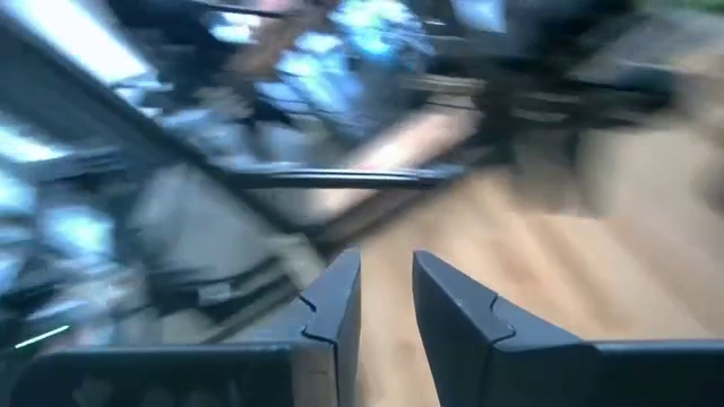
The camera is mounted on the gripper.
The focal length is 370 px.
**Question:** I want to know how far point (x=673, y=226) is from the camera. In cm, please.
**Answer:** Around 40 cm

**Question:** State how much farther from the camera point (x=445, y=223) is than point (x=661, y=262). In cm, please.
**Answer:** Around 17 cm

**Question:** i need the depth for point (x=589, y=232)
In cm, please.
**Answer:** Around 44 cm

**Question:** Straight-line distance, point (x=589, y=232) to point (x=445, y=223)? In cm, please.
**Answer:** Around 19 cm

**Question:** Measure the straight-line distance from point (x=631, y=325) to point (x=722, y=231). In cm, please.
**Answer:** Around 14 cm

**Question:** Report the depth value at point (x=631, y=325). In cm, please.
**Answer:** Around 37 cm

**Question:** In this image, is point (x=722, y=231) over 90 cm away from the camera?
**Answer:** No

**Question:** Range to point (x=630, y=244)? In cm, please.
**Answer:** Around 41 cm

